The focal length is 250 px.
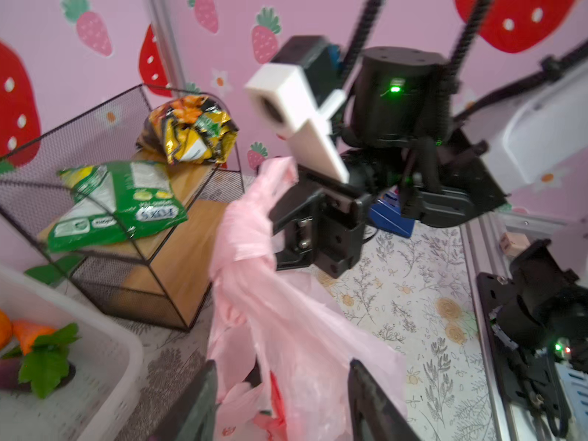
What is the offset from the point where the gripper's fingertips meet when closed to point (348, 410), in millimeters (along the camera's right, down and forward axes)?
(36, 47, 46)

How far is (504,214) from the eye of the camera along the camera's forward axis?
584 mm

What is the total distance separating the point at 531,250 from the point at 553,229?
0.36m

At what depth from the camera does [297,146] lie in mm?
189

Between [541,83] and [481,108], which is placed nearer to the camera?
[541,83]

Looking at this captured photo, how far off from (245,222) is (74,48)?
1.798ft

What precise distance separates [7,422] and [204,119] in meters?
0.45

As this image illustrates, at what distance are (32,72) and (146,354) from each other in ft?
1.50

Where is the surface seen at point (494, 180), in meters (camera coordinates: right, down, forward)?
(0.168, -0.031, 0.215)

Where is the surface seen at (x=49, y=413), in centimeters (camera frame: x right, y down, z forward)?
(-31.1, 22.9, 28.8)

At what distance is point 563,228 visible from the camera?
551 millimetres

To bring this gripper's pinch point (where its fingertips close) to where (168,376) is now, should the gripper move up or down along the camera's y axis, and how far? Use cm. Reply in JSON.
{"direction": "down", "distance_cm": 15.0}

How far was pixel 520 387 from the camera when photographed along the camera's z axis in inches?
12.90

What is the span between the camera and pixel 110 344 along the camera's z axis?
27.6cm

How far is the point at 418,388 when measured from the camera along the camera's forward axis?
0.33 m

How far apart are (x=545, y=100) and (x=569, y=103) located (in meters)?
0.01

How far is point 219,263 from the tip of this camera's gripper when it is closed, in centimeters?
7.0

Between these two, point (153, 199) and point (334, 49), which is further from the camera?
point (153, 199)

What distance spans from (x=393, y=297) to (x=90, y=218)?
0.44m

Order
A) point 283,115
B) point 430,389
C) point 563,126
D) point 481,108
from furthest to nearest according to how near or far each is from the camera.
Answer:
point 430,389
point 481,108
point 563,126
point 283,115

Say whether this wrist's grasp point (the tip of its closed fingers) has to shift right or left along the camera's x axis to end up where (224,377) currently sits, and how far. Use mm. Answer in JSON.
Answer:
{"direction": "left", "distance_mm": 41}

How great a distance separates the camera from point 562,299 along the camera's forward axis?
0.947ft

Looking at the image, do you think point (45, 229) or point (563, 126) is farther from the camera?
point (45, 229)

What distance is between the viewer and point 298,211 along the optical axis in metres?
0.17

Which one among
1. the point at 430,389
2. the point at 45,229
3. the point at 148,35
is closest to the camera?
the point at 45,229

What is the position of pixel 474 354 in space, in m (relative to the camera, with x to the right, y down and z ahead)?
(0.263, 0.184, 0.364)

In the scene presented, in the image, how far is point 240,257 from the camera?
137 mm
